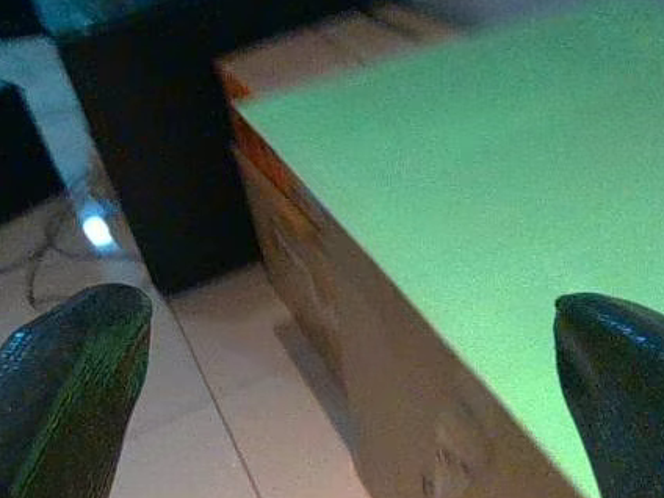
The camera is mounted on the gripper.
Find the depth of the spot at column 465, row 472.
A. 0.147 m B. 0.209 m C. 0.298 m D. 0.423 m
D. 0.423 m
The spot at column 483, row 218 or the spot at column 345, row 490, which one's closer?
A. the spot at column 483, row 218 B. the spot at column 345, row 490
A. the spot at column 483, row 218
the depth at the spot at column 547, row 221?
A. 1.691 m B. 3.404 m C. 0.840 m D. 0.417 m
D. 0.417 m
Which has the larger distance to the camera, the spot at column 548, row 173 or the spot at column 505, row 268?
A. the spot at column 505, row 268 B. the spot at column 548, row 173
B. the spot at column 548, row 173
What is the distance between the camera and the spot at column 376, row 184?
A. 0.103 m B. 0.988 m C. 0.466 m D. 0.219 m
C. 0.466 m
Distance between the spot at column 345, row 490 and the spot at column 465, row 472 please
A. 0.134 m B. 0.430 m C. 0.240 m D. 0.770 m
B. 0.430 m
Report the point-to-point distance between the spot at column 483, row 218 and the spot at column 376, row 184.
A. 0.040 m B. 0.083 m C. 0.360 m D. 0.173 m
B. 0.083 m
